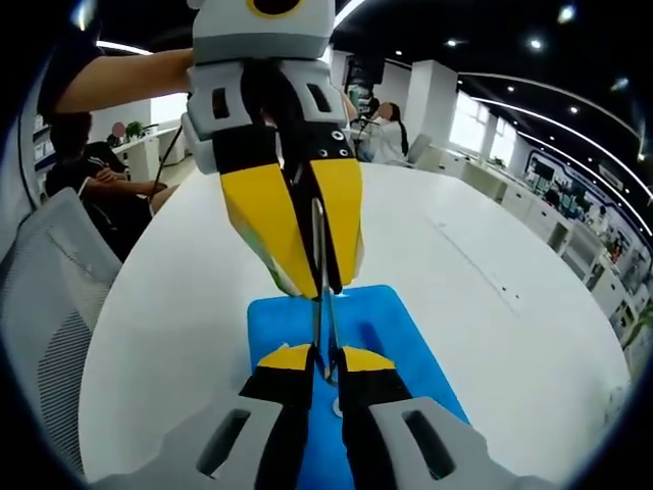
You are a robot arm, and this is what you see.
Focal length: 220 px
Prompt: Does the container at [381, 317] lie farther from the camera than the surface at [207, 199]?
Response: no

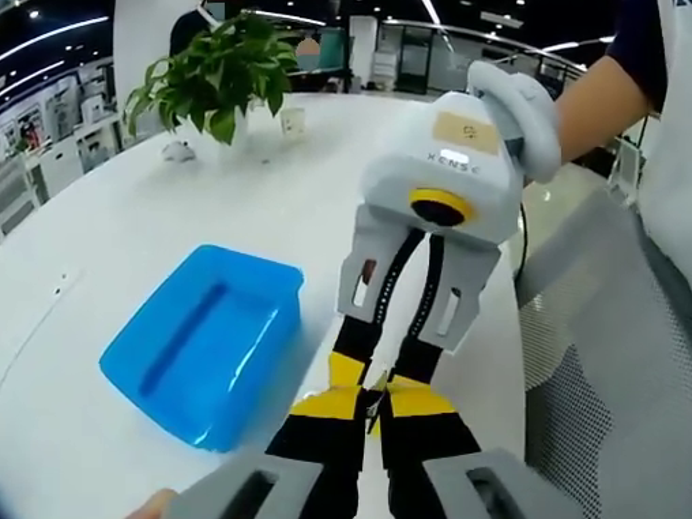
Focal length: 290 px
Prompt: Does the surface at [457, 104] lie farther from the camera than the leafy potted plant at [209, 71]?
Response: no

